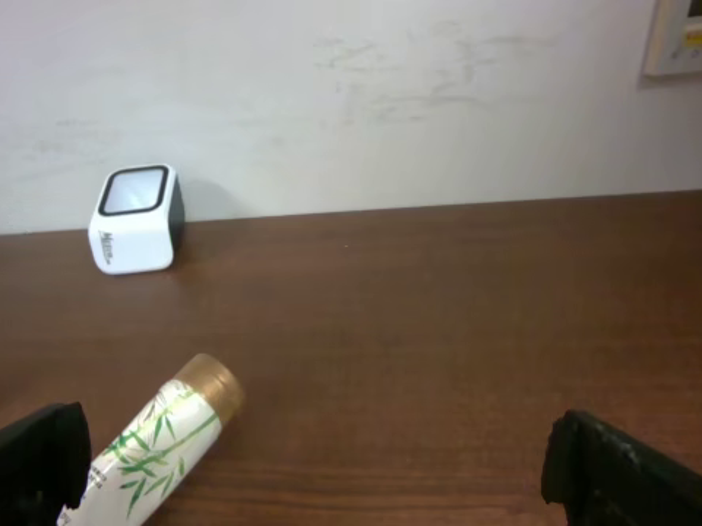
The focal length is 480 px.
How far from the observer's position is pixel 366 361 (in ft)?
1.230

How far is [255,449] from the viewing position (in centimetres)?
30.5

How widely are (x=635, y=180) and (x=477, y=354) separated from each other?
15.67 inches

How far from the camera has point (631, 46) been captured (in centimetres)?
54.9

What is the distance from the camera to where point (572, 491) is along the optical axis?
0.296ft

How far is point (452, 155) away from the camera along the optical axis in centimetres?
60.3

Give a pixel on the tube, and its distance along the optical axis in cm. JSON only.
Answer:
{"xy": [160, 437], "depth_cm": 26.3}

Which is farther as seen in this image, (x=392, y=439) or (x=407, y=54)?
(x=407, y=54)

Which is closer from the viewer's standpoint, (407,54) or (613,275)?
(613,275)

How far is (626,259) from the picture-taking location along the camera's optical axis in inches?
19.26

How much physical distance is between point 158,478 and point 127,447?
2.5 cm

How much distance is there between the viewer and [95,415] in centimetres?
33.3

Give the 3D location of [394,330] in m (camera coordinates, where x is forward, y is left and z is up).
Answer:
(0.407, -0.036, -0.057)

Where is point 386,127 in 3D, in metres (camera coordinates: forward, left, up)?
(0.584, -0.043, 0.165)

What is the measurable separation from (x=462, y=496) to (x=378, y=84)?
17.55 inches

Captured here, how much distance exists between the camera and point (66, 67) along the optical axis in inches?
21.22

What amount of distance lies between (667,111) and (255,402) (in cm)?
57.4

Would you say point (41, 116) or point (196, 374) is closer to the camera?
point (196, 374)
